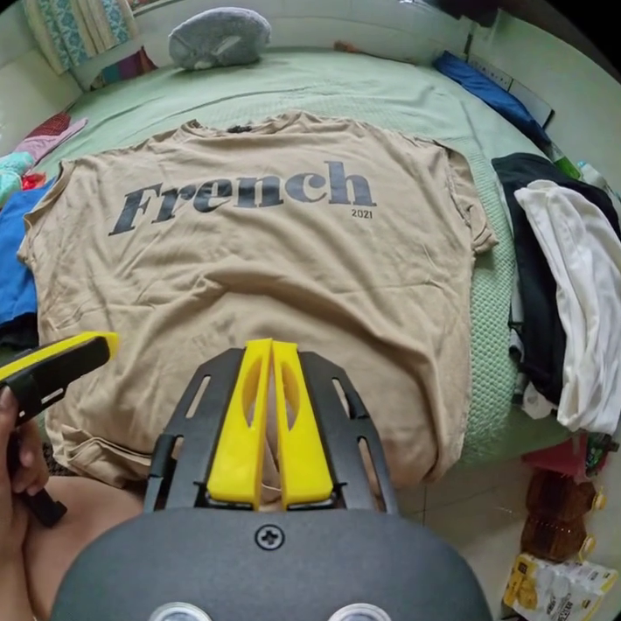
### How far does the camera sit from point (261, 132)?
34.8cm.

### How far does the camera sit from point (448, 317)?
22.9cm.

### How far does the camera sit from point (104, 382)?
19.3cm.

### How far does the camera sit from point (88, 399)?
18.8cm.

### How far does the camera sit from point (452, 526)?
50.5cm.

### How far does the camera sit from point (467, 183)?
30.4cm.

